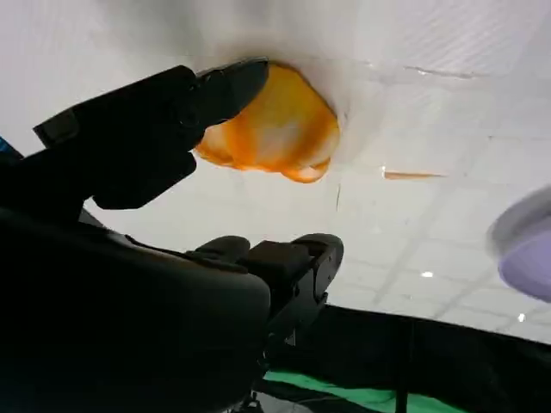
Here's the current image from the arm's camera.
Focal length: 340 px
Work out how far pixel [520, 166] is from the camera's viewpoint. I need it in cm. 22.1 centimetres, roughly.
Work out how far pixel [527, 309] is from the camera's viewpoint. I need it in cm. 40.7 centimetres, roughly.
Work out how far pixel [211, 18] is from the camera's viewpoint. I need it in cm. 18.7 centimetres, roughly.
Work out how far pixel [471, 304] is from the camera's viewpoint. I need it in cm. 43.4 centimetres, roughly.
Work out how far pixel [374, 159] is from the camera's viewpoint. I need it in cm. 25.0 centimetres, roughly.
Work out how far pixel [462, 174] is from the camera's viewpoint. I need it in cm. 23.9 centimetres, roughly.
